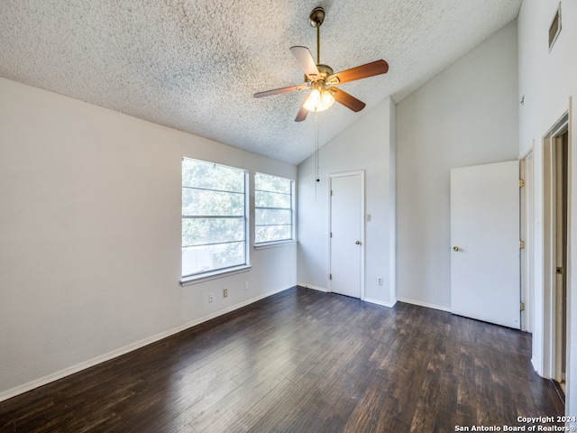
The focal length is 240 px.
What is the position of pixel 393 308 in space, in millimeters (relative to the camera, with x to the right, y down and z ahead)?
(1610, 1402, 3605)

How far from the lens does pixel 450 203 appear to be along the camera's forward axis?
11.2ft

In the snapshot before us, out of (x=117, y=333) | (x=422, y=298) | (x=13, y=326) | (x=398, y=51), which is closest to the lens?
(x=13, y=326)

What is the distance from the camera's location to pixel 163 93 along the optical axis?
2.36 m

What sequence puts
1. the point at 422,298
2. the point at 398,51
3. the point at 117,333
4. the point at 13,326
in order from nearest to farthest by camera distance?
1. the point at 13,326
2. the point at 117,333
3. the point at 398,51
4. the point at 422,298

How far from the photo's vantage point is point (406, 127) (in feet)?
12.5

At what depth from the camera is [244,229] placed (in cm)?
379

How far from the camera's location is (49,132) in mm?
2006

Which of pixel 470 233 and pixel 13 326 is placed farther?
pixel 470 233

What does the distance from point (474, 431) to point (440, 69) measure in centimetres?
420

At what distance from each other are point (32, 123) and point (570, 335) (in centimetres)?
412

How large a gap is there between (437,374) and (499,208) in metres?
2.23

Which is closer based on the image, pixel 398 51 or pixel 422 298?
pixel 398 51

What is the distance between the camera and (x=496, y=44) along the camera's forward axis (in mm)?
3143

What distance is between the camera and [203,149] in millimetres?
3146

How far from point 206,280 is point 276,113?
95.7 inches

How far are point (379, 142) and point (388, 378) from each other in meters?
3.11

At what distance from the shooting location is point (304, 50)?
1497 mm

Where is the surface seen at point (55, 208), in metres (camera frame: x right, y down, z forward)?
(-2.02, -0.07, 2.04)

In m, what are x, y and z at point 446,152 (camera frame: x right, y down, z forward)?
(2.35, -0.96, 3.49)

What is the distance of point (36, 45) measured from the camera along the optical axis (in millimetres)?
1682

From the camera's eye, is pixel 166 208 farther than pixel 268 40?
Yes

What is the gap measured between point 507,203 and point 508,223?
0.25m
